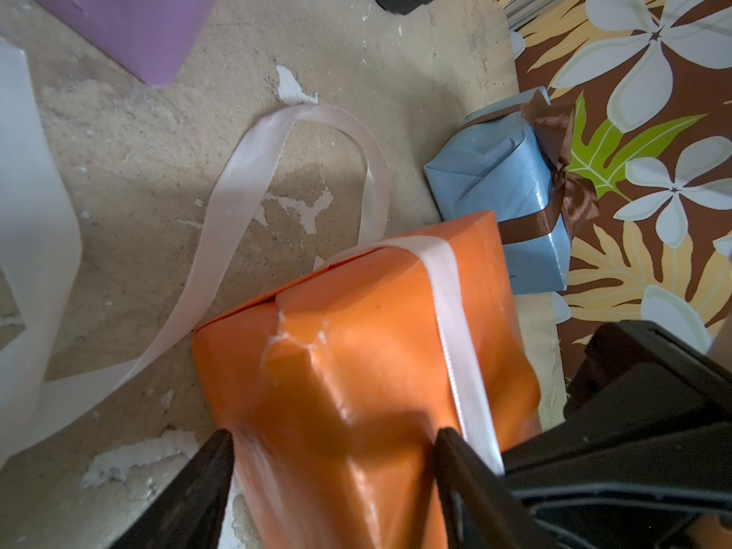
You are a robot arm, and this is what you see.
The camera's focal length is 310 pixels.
Q1. the move, not forward, that aims the claw at the white ribbon near 5,410 (cm)? Return JSON. Count right and up as positive.
A1. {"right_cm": -9.3, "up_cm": 1.7}

Q2. Which side of the fingers is the orange box near 323,368 on, and how far over (cm)? Return JSON. Positive means right.
A2. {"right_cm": -0.3}

Q3. In the direction the gripper is pointing, how far off is the light blue box near 488,170 (cm)? Return JSON.
A3. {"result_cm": 17.8}

Q4. What planar nudge makes the fingers point straight at the brown ribbon near 577,215 (cm)? Return JSON. Use signs: + is right and up.
A4. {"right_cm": 22.2, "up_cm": 0.3}

Q5. How much approach distance remains between the fingertips and the brown ribbon near 577,215 (cm)? Return JSON.
A5. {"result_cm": 21.6}

Q6. Is the light blue box near 488,170 on the left or right of the gripper as seen in the photo? Return JSON.
A6. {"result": "right"}

